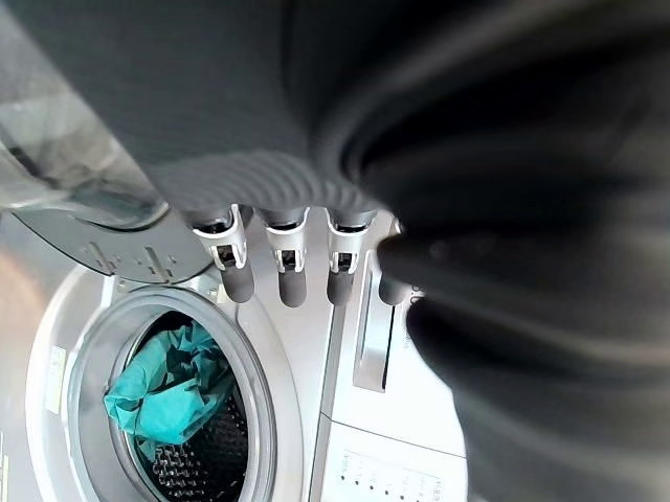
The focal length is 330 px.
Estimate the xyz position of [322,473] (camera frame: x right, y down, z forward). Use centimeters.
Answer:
(-2.3, 24.1, 39.0)

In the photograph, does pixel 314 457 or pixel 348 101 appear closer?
pixel 348 101

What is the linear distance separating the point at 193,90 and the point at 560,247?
0.234ft

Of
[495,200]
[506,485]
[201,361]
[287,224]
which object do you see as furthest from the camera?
[201,361]

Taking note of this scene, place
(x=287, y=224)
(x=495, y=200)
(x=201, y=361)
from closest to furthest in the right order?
(x=495, y=200)
(x=287, y=224)
(x=201, y=361)

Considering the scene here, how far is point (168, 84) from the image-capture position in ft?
0.203

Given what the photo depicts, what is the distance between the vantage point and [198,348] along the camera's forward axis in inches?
19.59

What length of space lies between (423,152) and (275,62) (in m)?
0.030

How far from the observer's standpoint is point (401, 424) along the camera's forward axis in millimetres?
346

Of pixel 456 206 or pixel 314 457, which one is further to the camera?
pixel 314 457

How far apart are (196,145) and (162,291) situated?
41.5cm

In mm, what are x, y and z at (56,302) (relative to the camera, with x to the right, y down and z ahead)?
(-436, 50, 501)

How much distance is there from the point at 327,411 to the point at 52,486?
1.464 feet

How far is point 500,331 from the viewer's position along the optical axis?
6.5 cm

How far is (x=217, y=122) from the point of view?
70mm

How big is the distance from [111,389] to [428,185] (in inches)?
23.49

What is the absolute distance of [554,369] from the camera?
6.2cm

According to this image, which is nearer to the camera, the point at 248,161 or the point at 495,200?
the point at 495,200

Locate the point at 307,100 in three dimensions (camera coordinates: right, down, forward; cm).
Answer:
(-0.7, -3.2, 6.3)

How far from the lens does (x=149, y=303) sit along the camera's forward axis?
461mm

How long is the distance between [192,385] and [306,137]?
1.648 feet

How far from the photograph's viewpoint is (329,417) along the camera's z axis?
37.7 centimetres

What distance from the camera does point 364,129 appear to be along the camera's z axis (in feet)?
0.211
